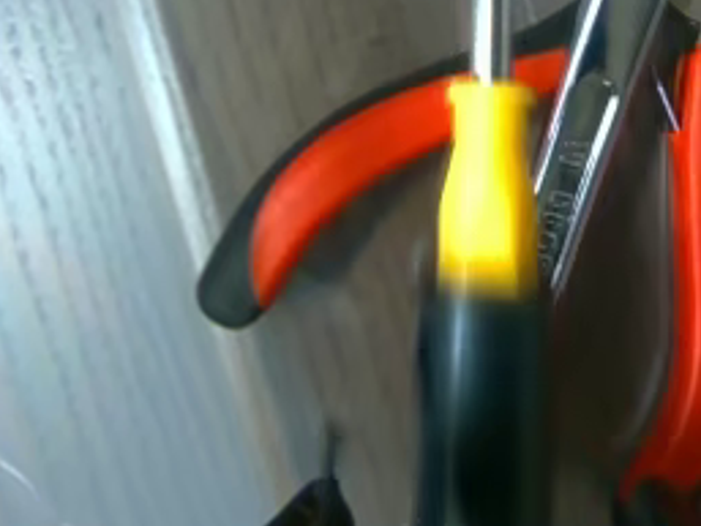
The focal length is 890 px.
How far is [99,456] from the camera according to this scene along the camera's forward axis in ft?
0.530

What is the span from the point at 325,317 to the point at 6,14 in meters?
0.071

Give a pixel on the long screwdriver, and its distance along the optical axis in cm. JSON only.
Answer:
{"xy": [492, 227], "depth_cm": 9.5}

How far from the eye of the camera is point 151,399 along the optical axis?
0.159 meters

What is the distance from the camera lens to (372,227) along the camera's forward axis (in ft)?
0.487

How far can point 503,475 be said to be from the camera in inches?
3.65

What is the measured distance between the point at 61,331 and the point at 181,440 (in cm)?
2.7

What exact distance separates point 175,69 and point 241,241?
0.033 metres

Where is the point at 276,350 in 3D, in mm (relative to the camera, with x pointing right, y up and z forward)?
(-12, -15, 154)

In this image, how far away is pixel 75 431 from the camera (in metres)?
0.161

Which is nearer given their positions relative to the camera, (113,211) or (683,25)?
(683,25)

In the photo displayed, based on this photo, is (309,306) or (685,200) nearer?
(685,200)

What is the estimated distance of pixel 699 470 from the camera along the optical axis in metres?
0.137

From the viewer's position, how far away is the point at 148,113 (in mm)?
150

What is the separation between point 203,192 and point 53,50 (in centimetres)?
3.3

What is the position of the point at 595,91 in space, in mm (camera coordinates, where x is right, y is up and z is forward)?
(37, 26, 127)

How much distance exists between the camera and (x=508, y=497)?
0.304 feet
